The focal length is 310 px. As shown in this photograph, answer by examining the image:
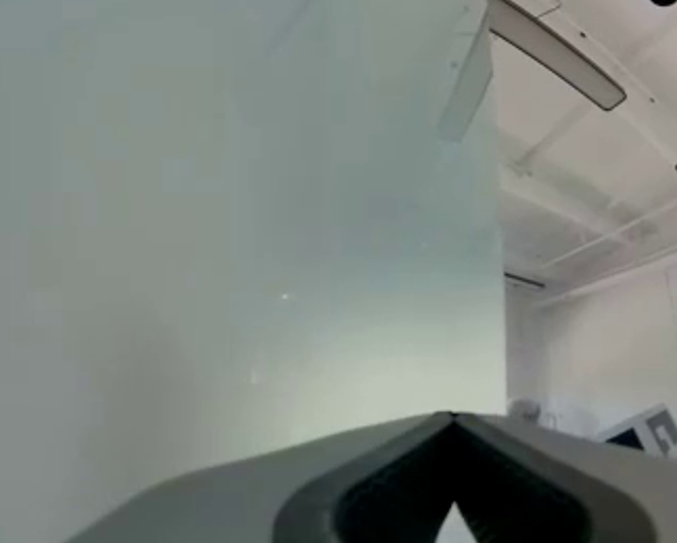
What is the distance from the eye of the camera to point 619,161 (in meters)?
2.38

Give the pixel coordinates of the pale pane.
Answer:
[153, 186]

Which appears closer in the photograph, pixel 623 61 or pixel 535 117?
pixel 623 61

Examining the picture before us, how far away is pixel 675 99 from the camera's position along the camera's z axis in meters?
1.52

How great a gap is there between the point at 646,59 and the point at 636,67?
0.389 feet

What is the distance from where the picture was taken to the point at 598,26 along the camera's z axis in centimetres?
142.7

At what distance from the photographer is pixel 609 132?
213.9cm

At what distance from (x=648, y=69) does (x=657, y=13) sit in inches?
21.32

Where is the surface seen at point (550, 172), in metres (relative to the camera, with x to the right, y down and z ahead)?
(2.304, -1.157, 2.878)

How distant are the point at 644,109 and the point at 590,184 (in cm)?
121.0

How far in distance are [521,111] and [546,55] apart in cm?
132.7

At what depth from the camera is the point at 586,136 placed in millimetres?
2302

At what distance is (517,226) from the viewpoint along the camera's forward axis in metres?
3.85

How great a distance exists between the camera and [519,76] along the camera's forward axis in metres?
2.04

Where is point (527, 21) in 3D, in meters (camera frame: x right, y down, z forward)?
(0.809, -1.255, 1.091)

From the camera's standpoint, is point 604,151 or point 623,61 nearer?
point 623,61

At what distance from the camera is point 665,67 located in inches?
54.10
